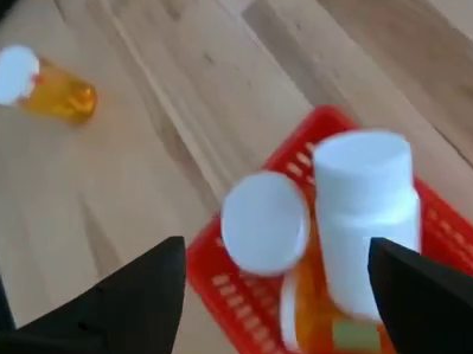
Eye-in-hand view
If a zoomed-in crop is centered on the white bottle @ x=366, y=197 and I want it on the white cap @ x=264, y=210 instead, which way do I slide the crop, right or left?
left
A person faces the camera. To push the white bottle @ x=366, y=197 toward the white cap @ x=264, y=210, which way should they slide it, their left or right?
right
